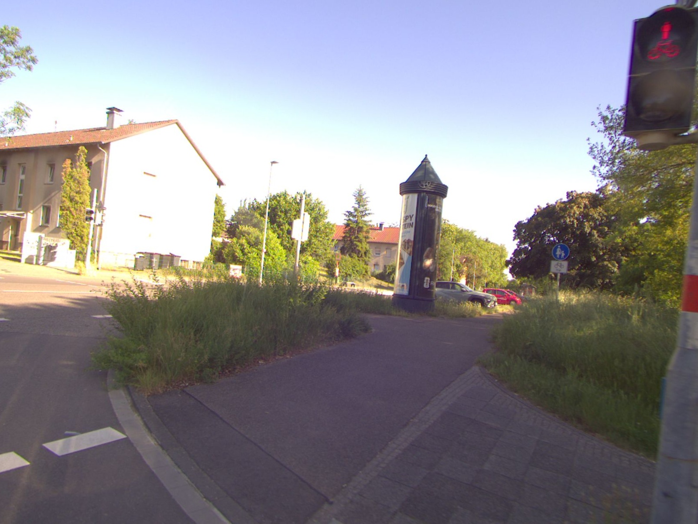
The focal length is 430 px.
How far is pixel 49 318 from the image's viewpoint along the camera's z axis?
7931mm

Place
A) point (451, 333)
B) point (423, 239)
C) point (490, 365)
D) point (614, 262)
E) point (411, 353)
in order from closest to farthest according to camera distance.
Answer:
1. point (490, 365)
2. point (411, 353)
3. point (451, 333)
4. point (423, 239)
5. point (614, 262)

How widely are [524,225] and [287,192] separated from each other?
2493cm

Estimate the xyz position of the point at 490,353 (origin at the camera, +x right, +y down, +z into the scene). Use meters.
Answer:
(2.41, 1.50, 7.33)

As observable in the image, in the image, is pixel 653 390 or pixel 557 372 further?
pixel 557 372

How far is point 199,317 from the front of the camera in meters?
5.81

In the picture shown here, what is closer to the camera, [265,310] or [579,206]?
[265,310]

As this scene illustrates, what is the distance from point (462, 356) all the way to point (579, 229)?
38855 millimetres

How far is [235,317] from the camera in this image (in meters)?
5.90

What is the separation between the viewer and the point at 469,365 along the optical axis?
6.48 m

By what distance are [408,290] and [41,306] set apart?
34.0 ft

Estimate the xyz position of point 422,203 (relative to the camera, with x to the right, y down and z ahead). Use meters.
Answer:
(2.54, -1.93, 14.86)

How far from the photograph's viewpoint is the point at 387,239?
74.8 m

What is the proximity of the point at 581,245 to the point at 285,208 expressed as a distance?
28.1 m

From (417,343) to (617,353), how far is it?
320 centimetres

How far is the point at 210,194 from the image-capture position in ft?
111

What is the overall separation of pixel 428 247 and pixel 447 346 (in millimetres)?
7259

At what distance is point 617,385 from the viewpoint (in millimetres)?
5687

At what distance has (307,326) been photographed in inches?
267

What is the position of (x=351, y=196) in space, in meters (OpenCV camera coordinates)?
(0.36, -7.99, 55.01)

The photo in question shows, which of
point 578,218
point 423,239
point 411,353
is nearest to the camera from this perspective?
point 411,353

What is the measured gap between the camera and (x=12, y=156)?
1211 inches

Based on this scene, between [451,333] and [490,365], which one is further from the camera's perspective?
[451,333]
